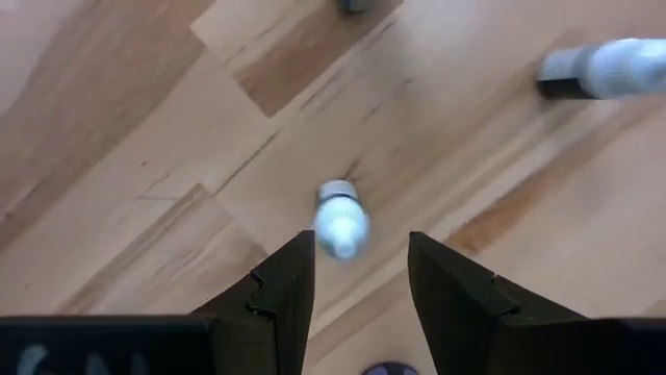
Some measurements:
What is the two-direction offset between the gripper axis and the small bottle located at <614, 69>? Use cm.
Go 7.1cm to the right and 5.5cm up.
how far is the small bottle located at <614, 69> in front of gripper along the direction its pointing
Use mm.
Looks like 7mm.
